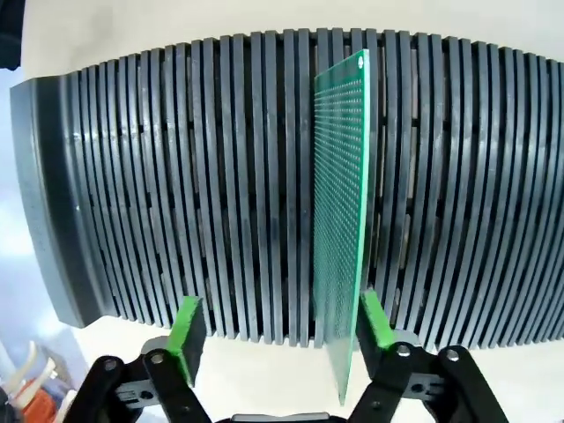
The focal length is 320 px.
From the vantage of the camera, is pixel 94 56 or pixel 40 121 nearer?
pixel 40 121

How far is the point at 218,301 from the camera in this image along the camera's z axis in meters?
0.185

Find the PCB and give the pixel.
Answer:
(339, 212)

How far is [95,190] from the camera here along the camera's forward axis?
17.5cm

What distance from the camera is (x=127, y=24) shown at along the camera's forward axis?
158mm

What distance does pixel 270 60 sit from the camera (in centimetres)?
13.8

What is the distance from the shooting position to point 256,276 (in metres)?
0.181

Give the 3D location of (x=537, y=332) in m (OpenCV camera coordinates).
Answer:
(0.181, 0.082, 0.163)

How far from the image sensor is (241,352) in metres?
0.218

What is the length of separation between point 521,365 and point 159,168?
0.953 feet

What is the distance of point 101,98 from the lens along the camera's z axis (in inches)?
6.14

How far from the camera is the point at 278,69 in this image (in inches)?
5.66

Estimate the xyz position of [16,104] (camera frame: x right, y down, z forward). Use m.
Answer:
(-0.166, -0.070, 0.141)

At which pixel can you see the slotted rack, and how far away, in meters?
[177, 176], 0.162 meters

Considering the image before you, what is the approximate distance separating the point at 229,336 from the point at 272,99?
0.473 feet

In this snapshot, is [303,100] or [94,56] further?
[94,56]

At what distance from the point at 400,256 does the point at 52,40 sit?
11.09 inches

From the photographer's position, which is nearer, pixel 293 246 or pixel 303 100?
pixel 303 100

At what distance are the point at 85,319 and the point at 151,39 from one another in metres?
0.194
